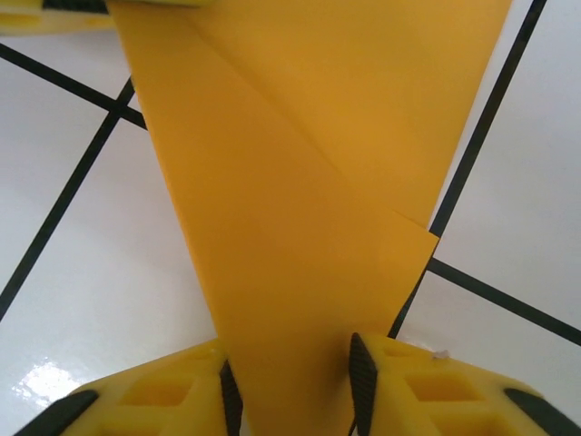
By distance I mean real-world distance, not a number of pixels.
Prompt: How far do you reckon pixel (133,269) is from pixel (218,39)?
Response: approximately 6.7 centimetres

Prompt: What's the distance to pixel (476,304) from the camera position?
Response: approximately 10.0 centimetres

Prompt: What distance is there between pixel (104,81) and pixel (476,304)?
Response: approximately 12.7 centimetres

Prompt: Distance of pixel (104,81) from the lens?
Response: approximately 10.7 centimetres

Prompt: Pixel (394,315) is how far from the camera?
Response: approximately 9.7 centimetres

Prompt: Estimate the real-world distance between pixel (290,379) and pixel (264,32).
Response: approximately 9.4 centimetres

